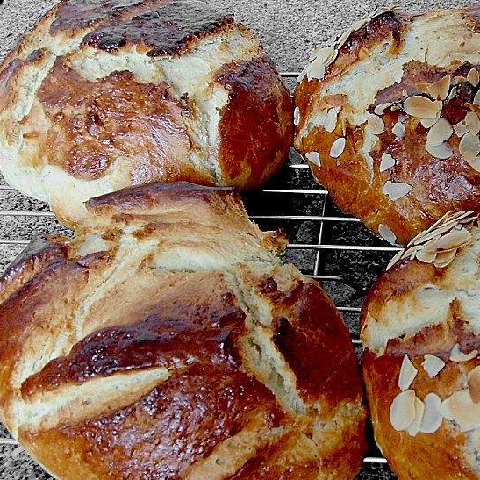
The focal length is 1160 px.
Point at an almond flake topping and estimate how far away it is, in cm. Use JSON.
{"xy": [467, 411], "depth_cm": 51.4}
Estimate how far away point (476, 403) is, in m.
0.513
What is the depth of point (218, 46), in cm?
68.5
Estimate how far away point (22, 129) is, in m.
0.658
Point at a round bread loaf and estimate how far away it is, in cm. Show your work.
Location: (177, 367)
Endpoints: (11, 264), (351, 477)
Span in pixels = √((351 − 11)² + (477 − 264)²) = 401 px
True span ≈ 18.7 cm
Depth = focal length × true span / span in pixels = 1160 × 18.7 / 401 = 54.1 cm
